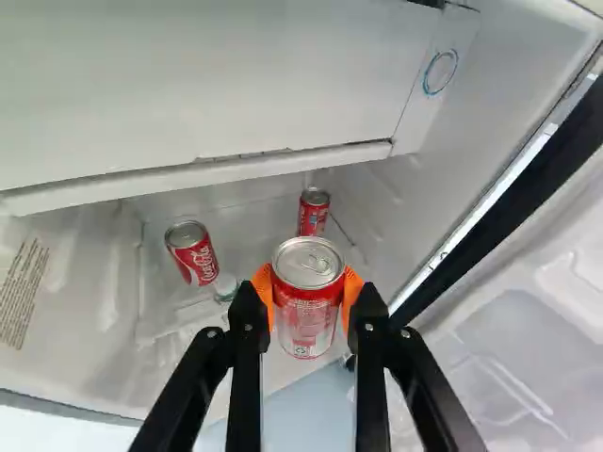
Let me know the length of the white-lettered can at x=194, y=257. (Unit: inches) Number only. 4.3
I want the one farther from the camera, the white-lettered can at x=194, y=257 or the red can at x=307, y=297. white-lettered can
